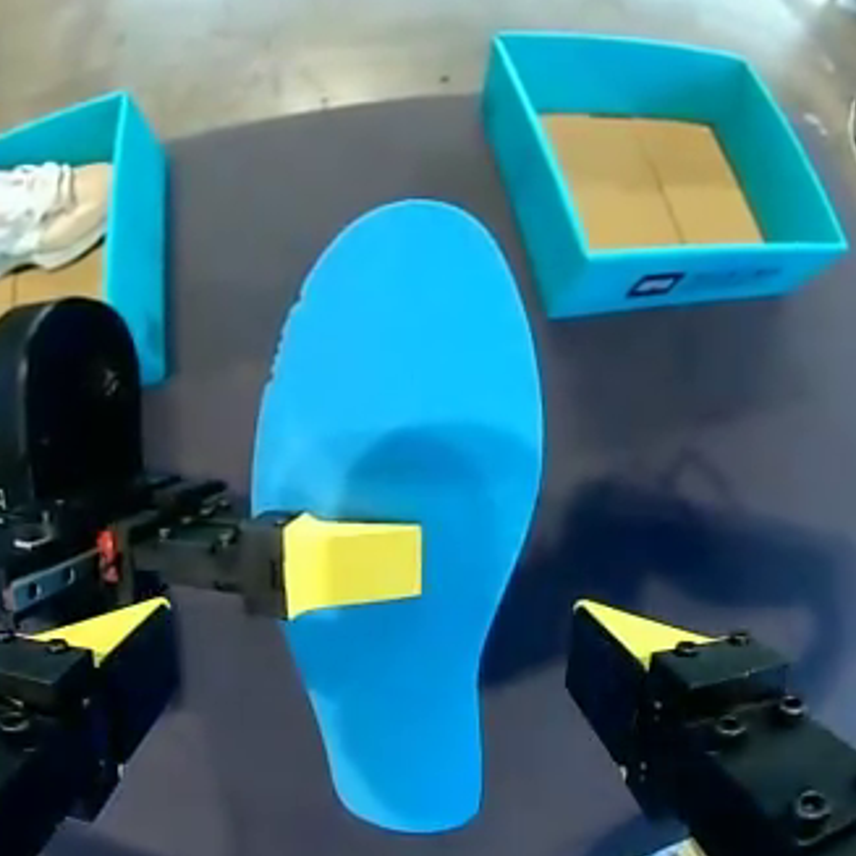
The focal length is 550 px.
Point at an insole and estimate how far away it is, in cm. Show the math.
Location: (404, 477)
Edge pixels: (251, 484), (526, 536)
Size in the image = sqrt((526 - 251)^2 + (536 - 484)^2) = 280 px
Real size: about 8.5 cm
Distance from the camera = focal length * real size / size in the image = 550 * 8.5 / 280 = 16.7 cm
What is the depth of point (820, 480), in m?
0.52
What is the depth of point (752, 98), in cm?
50.9
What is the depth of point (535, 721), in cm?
47.5
